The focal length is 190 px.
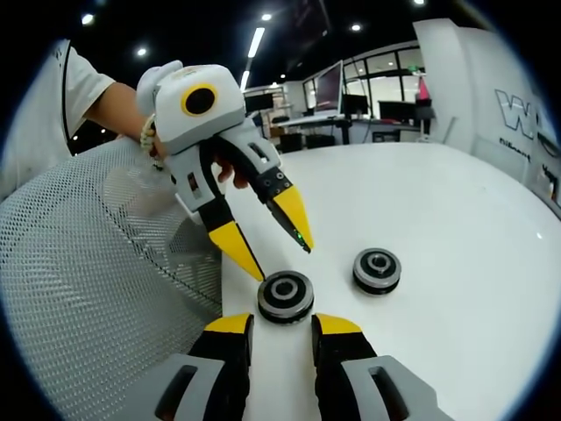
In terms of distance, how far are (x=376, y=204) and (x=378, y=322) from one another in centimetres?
18.2

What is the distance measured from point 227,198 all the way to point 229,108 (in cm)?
22.8

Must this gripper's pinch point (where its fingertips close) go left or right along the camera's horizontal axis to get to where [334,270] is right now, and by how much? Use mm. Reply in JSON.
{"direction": "right", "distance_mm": 43}

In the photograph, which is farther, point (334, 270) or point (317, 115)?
point (317, 115)

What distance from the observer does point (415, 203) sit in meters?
0.232

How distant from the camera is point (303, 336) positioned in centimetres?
11.3

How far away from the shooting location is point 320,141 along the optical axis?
238.9 cm

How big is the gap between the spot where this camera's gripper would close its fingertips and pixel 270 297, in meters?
0.015

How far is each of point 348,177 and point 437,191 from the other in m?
0.188

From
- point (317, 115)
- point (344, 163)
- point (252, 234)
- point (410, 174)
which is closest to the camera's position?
point (252, 234)

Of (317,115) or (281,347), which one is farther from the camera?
(317,115)

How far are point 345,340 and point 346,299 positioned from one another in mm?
62

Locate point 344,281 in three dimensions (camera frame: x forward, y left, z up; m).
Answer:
(0.148, -0.053, -0.050)

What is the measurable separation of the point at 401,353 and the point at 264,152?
186 millimetres

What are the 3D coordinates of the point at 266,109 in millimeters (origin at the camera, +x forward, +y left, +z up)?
(3195, 337, 2290)

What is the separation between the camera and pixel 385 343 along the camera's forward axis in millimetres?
94

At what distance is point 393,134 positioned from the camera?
5.731ft

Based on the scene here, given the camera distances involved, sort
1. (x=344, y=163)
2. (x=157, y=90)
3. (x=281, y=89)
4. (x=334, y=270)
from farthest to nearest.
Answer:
(x=281, y=89), (x=344, y=163), (x=334, y=270), (x=157, y=90)

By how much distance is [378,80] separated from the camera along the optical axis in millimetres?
2554

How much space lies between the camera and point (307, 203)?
0.275 metres

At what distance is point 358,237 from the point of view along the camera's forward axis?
0.194 metres

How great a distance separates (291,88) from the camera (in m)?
4.495

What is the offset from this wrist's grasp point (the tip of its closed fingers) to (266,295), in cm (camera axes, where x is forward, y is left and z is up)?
(0.3, 1.6, 1.0)

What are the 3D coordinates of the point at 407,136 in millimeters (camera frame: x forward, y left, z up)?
(1727, -1538, 1079)

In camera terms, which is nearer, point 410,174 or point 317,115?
point 410,174

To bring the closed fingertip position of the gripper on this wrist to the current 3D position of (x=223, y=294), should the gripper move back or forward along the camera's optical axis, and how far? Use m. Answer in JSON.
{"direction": "forward", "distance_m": 0.029}

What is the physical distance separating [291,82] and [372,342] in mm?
6125
